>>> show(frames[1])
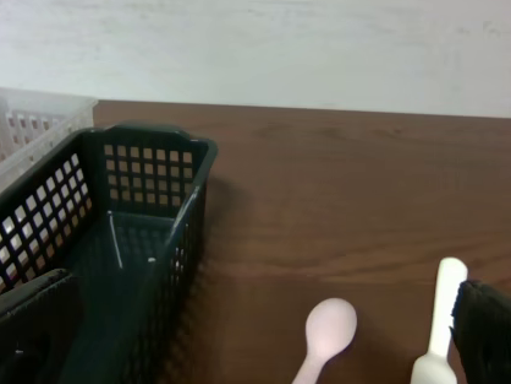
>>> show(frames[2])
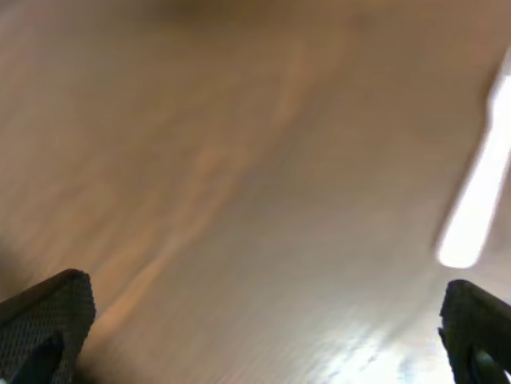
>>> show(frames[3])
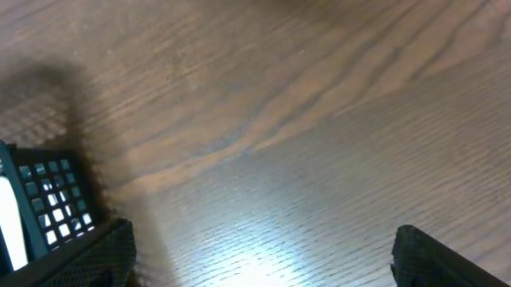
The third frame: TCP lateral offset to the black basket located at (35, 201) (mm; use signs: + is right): -159
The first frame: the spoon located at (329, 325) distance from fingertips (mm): 207
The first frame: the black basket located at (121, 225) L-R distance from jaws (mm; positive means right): -133
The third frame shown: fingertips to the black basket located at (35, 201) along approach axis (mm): 110
